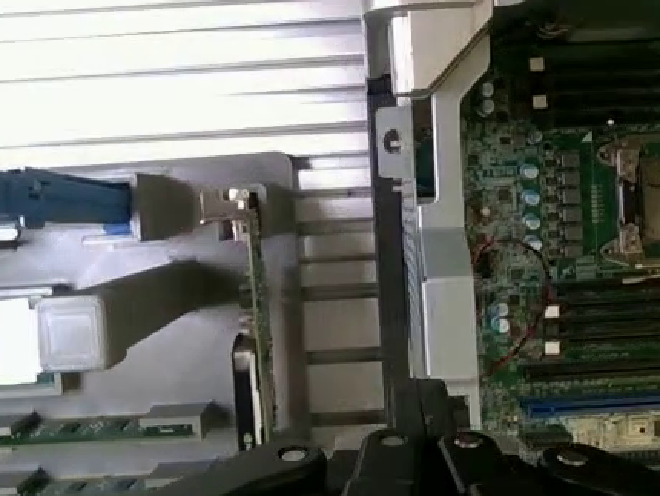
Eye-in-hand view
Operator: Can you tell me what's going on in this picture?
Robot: A black gripper hovers over an open computer with its circuit board exposed, next to a grey holder with electronic parts in it.
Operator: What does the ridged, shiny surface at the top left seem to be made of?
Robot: Metal
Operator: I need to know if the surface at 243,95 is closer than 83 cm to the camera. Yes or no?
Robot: Yes
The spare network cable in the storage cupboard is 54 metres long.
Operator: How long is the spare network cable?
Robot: 54 metres
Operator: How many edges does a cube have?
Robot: 12 edges
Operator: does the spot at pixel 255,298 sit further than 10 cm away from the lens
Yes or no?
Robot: Yes
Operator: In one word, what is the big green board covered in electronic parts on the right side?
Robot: Motherboard
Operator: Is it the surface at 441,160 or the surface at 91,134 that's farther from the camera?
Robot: The surface at 91,134 is more distant.
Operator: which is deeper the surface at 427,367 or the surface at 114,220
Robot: The surface at 114,220 lies farther out.
